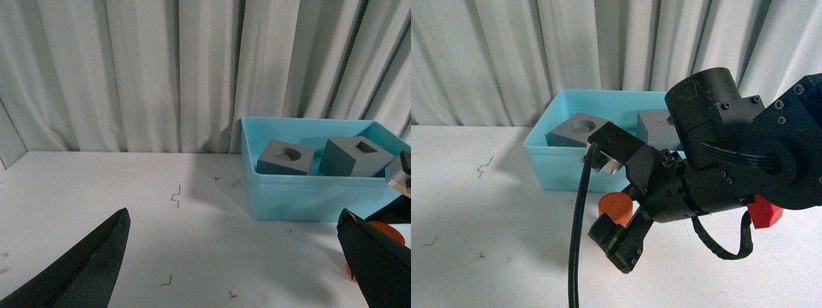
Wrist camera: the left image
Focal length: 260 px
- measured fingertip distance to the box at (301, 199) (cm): 37
